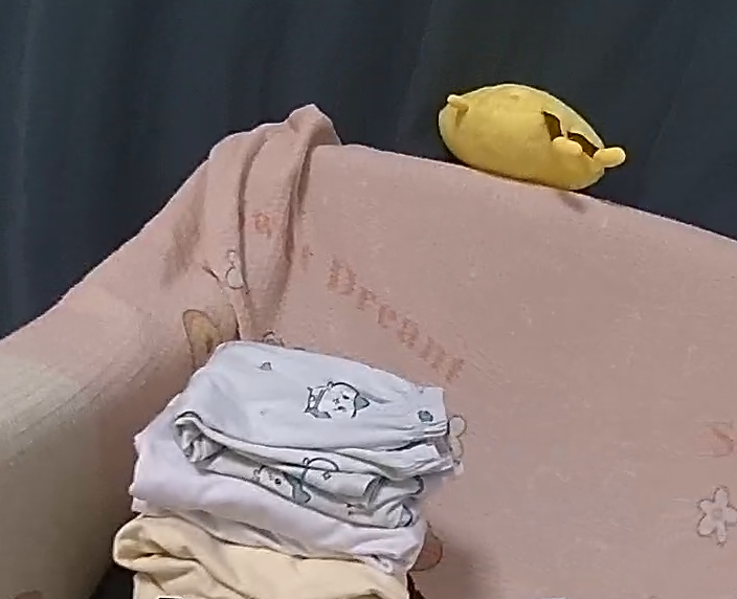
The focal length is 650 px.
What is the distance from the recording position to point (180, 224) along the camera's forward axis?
66.0cm

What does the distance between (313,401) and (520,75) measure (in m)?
0.540

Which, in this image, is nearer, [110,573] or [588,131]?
[110,573]

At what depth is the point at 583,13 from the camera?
0.718m

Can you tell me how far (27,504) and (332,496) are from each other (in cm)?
20.6

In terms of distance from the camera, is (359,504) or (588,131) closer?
(359,504)

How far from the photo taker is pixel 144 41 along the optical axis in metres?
0.813

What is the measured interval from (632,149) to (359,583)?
1.983 feet

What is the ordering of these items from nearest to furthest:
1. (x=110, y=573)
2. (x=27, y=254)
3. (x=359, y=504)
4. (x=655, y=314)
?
(x=359, y=504) < (x=110, y=573) < (x=655, y=314) < (x=27, y=254)

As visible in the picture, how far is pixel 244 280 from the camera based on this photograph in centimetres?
66.4

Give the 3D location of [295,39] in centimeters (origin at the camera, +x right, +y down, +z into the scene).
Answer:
(-9.3, -35.0, 80.3)

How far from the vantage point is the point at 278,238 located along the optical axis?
695mm

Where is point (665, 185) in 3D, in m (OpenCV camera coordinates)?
(0.351, -0.150, 0.707)

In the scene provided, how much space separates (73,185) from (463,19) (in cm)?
56.5

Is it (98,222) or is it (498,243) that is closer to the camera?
(498,243)

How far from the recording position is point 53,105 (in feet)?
2.648

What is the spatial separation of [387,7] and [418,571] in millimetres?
679

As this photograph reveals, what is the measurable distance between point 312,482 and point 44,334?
10.25 inches

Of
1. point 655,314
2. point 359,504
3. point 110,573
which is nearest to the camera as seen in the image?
point 359,504

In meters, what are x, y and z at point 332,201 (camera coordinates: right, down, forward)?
(-0.040, -0.110, 0.713)

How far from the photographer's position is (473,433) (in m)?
0.683

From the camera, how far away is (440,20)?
2.421 ft

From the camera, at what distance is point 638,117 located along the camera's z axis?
720mm
